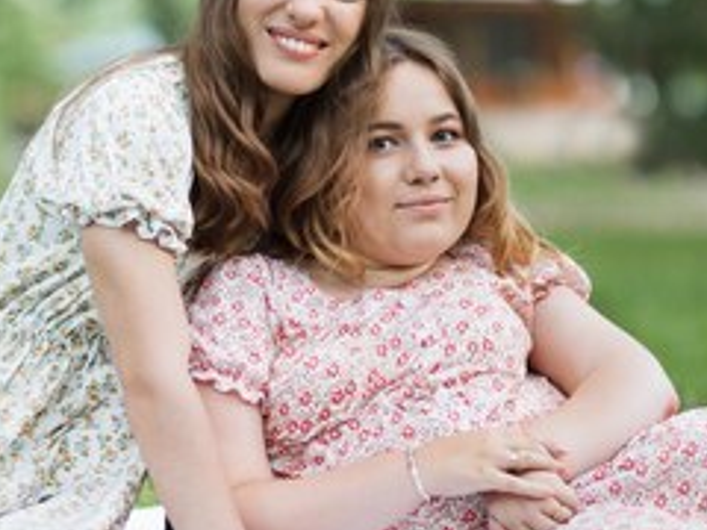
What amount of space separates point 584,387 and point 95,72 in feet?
3.68

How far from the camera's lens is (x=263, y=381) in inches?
187

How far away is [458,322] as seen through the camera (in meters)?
4.88

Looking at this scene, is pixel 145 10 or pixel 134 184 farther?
pixel 145 10

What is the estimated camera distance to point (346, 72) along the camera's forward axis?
482cm

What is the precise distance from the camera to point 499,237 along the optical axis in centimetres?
498

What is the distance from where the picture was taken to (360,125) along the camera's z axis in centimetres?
476

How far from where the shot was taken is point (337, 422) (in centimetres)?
484

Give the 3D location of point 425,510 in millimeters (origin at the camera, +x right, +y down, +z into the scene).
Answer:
(137, 468, 4754)

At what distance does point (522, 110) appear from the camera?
198 feet

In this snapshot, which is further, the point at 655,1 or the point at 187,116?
the point at 655,1

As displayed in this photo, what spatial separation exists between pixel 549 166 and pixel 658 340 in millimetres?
22816

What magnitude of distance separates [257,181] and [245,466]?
21.6 inches

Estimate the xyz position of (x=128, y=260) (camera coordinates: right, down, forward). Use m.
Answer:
(-0.41, -0.01, 4.47)

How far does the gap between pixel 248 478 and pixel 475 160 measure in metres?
0.78

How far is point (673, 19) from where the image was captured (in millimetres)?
28730

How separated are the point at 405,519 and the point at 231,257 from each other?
0.61 meters

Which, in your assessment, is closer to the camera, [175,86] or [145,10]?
[175,86]

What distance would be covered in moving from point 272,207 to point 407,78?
37cm

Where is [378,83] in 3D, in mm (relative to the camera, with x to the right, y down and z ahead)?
(49, -352, 4803)

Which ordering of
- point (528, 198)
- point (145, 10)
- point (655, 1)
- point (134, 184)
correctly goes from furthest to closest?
point (145, 10), point (655, 1), point (528, 198), point (134, 184)

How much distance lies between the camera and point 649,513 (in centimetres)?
458

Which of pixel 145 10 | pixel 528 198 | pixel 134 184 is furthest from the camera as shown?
pixel 145 10
